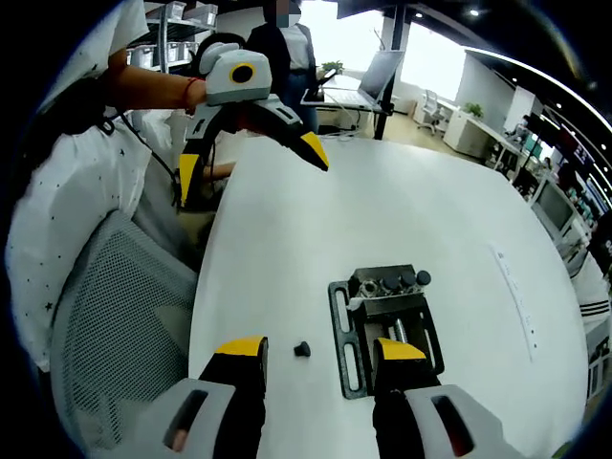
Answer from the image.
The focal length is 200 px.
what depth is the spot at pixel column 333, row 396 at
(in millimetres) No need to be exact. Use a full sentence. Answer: In this image, the depth of the spot at pixel column 333, row 396 is roughly 177 millimetres.
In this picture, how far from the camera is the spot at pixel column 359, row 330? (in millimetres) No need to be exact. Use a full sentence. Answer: The estimated depth of the spot at pixel column 359, row 330 from the camera is 217 millimetres.
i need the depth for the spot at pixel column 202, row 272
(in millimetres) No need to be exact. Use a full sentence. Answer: The depth of the spot at pixel column 202, row 272 is 261 millimetres.
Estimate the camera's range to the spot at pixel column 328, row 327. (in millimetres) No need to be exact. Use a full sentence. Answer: The photo places the spot at pixel column 328, row 327 at a depth of 230 millimetres.
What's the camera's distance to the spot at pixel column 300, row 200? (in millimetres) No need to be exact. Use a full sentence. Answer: Seen from the camera, the spot at pixel column 300, row 200 lies at a depth of 369 millimetres.
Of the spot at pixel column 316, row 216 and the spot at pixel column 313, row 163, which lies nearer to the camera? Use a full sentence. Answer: The spot at pixel column 316, row 216 and the spot at pixel column 313, row 163 differ in depth, and the closer of them is the spot at pixel column 313, row 163.
